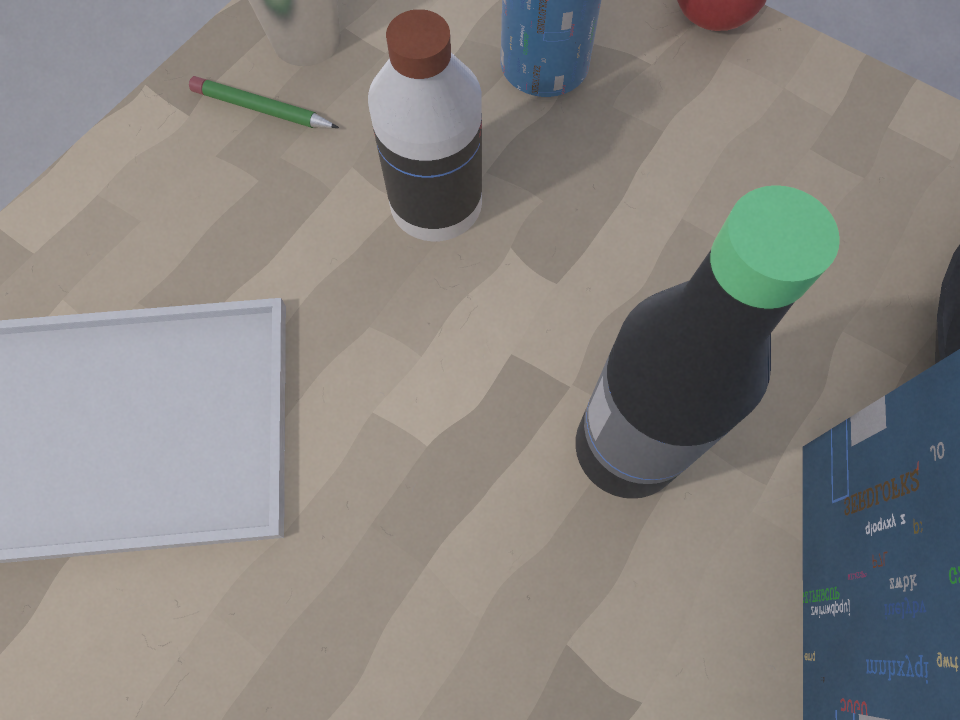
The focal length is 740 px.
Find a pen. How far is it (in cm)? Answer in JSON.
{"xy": [258, 103], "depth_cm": 49.2}
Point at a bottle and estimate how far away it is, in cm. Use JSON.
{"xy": [428, 129], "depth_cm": 37.0}
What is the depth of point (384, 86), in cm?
36.8
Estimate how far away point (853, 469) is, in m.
0.350
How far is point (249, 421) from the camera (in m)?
0.420
